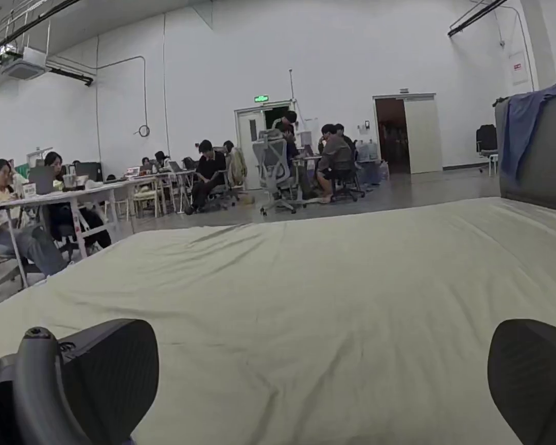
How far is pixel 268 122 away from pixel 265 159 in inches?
132.67

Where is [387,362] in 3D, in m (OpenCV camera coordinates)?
(0.158, 0.220, 0.399)

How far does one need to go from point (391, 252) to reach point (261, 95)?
6811 mm

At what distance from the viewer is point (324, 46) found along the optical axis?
6.285m

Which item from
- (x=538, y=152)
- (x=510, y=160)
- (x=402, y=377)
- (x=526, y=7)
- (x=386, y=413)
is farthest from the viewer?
(x=526, y=7)

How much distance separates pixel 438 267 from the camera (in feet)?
2.220

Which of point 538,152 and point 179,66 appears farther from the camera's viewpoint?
point 179,66

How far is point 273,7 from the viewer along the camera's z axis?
6.159 m

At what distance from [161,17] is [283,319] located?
8954 millimetres

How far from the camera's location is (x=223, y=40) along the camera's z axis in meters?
6.532

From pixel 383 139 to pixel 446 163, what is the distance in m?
1.811

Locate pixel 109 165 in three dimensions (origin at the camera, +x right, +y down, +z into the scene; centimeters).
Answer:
(-498.3, -148.9, 769.7)

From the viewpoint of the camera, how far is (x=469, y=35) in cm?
558.2

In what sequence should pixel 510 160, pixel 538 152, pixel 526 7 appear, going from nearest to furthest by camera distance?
pixel 538 152, pixel 510 160, pixel 526 7

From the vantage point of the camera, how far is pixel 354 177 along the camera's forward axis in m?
4.631

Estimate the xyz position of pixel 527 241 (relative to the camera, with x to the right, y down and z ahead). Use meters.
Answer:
(0.732, 0.087, 0.661)

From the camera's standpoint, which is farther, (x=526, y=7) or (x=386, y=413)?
(x=526, y=7)

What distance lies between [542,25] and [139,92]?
11.089m

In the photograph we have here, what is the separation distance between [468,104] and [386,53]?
2621mm

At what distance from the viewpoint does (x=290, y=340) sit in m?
0.504

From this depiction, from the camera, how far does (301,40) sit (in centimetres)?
631.2

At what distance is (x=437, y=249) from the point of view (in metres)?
0.789
